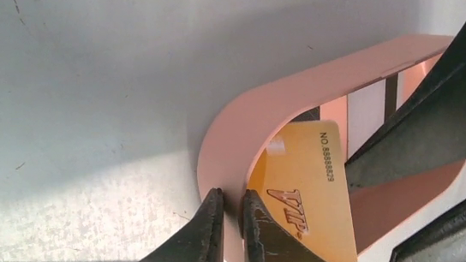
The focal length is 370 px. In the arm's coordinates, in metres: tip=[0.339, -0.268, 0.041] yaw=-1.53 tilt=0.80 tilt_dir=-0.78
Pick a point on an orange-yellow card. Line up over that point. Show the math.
Orange-yellow card: pixel (298, 180)
Where the gripper would land: (202, 177)
Error right in the picture ≈ 0.024 m
Error up in the picture ≈ 0.005 m
Picture right, in the arm's axes = (cos(yaw), sin(yaw)) = (cos(-1.53), sin(-1.53)) = (0.041, -0.999)
Picture up, in the arm's axes = (-sin(yaw), cos(yaw)) = (0.999, 0.041)
Move = error right · picture right + error up · picture up = 0.024 · (0.041, -0.999) + 0.005 · (0.999, 0.041) = (0.006, -0.024) m
New position = tip + move = (0.339, -0.268) + (0.006, -0.024) = (0.345, -0.292) m
Distance to move = √(0.006² + (-0.024)²) = 0.025 m
Already lined up (within 0.02 m)? 0.025 ≥ 0.02, so no
